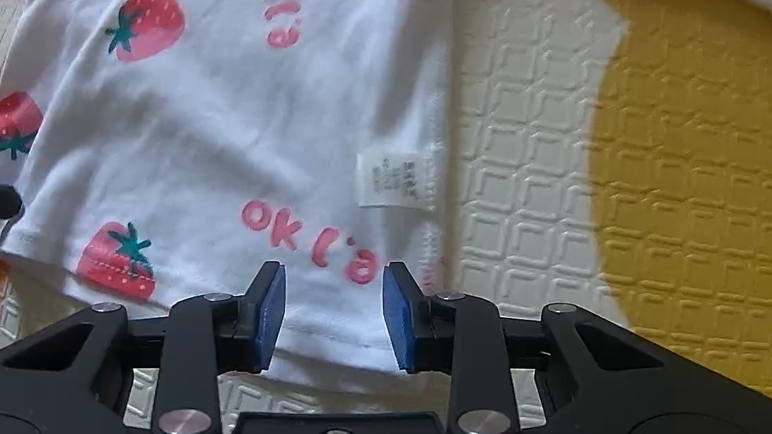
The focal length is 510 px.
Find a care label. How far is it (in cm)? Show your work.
Location: (386, 180)
Endpoints: (356, 177), (426, 179)
Apparent span = √((426 - 356)² + (179 - 177)²) = 70 px
Actual span ≈ 2.5 cm
Depth = focal length × actual span / apparent span = 510 × 2.5 / 70 = 18.2 cm
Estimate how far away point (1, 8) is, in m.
0.283
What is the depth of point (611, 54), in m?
0.182
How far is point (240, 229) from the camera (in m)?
0.194
